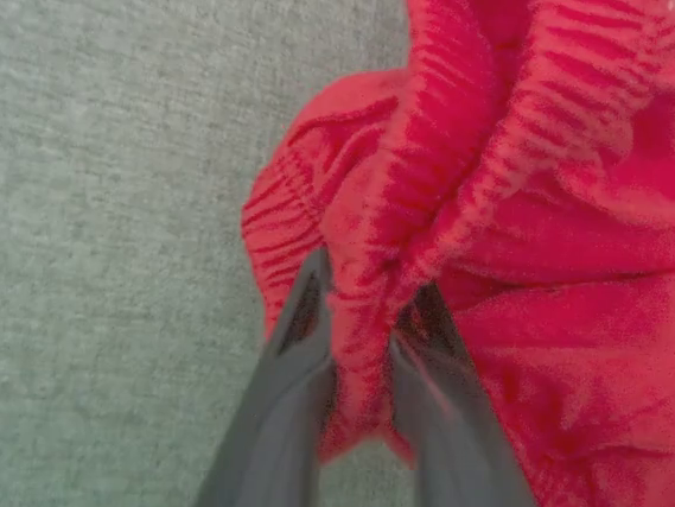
[request] Between the spot at (295, 14) and the spot at (179, 52), what's the distance in centimetres? Tell me briefly.
[reply] Somewhere around 2.7 centimetres.
[request] So how far away from us is the spot at (179, 52) in this picture in centimetres? Tell me briefly.
[reply] Estimated at 11.7 centimetres.
[request] Camera-to-spot at (258, 59) range in centimetres? Answer in a sentence.
[reply] The depth is 12.2 centimetres.
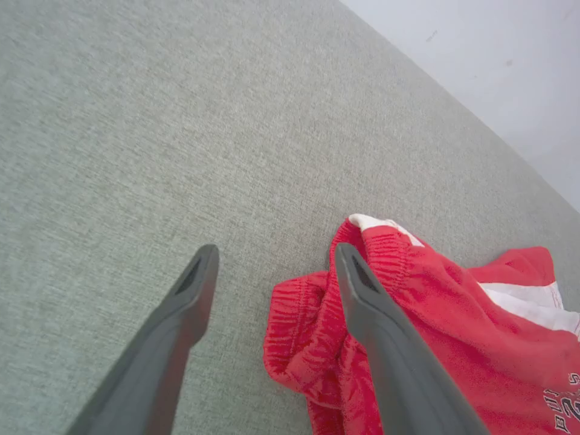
[request] Between the spot at (241, 16) and the spot at (458, 29), what's the distance in centimetres? Tell me briefly.
[reply] Somewhere around 39.7 centimetres.
[request] So how far away from us is the spot at (327, 74) in this picture in centimetres? Tell me briefly.
[reply] Estimated at 23.4 centimetres.
[request] Camera-to-spot at (458, 29) range in centimetres? Answer in a sentence.
[reply] The depth is 44.2 centimetres.
